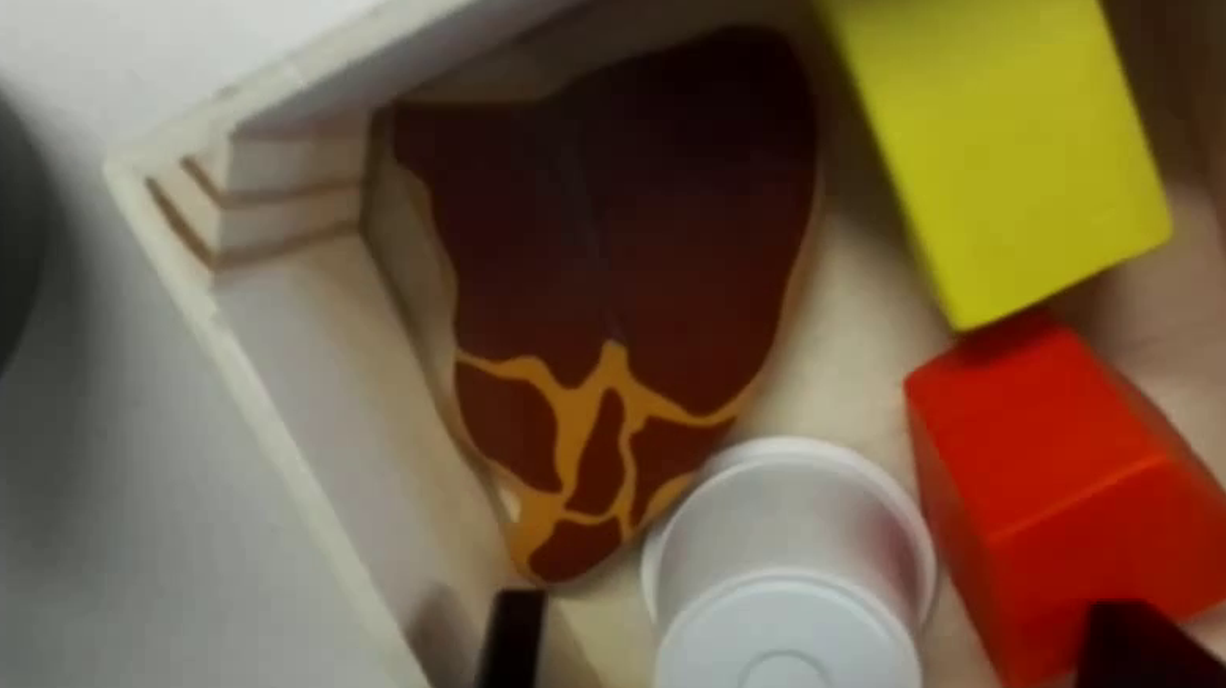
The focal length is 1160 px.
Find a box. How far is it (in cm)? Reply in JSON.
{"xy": [364, 449], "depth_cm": 16.7}
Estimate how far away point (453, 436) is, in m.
0.19
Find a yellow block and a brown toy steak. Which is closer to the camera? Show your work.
Yellow block: pixel (998, 133), depth ≈ 14.7 cm
Brown toy steak: pixel (616, 244), depth ≈ 17.1 cm
Compare the depths: 14.7 < 17.1
Closer to the camera: yellow block
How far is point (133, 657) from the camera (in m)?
0.23
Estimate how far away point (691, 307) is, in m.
0.17
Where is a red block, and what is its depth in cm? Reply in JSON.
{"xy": [1077, 503], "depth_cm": 14.9}
